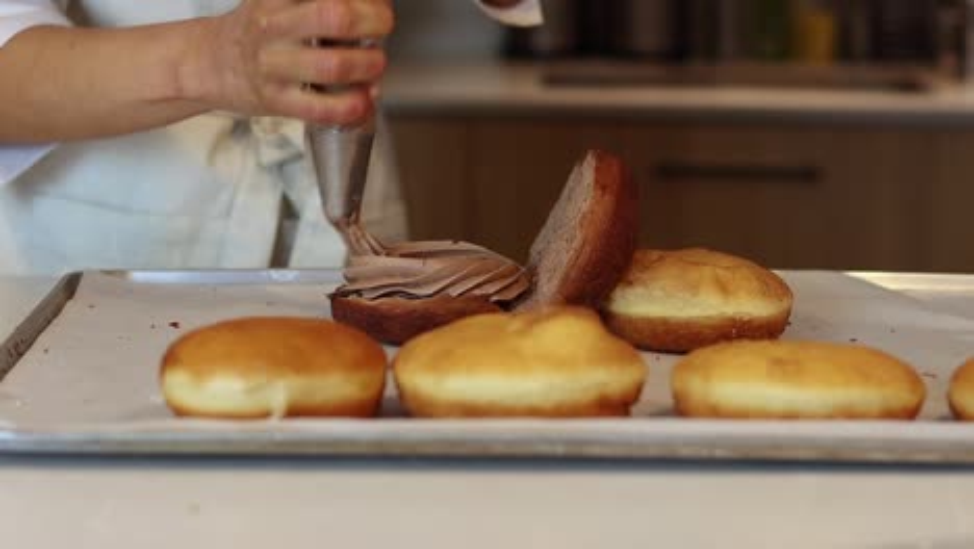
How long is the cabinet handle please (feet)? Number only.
0.5

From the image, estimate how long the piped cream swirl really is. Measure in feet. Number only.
0.3

